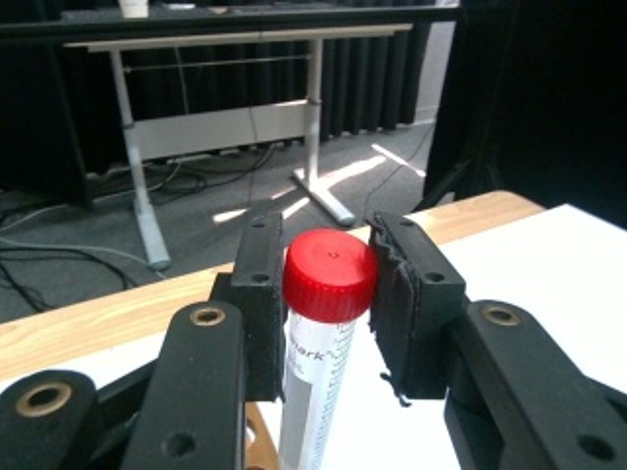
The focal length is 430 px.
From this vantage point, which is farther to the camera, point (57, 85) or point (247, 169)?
point (247, 169)

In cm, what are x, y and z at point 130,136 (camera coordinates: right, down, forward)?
(-66.0, -35.6, 149.1)

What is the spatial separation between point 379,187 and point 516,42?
0.821 metres

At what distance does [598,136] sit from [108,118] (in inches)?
73.52

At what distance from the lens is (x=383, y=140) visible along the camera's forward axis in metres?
2.501

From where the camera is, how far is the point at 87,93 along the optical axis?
179.8 centimetres

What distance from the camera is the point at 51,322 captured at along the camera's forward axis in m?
0.397

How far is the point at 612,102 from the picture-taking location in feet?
3.573

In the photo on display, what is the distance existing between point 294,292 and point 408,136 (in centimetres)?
259.9

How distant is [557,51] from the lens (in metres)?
1.197

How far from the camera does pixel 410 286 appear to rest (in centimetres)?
7.7

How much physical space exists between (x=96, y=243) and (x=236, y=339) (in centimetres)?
168.6

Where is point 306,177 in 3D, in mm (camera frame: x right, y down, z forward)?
(-34, -260, 1921)

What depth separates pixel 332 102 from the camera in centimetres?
232.7

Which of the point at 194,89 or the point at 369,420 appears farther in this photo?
the point at 194,89

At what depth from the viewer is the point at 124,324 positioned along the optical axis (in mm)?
401

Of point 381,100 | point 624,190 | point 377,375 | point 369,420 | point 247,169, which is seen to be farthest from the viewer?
point 381,100

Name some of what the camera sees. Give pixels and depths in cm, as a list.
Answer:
- red cap (328, 273): 8.9 cm
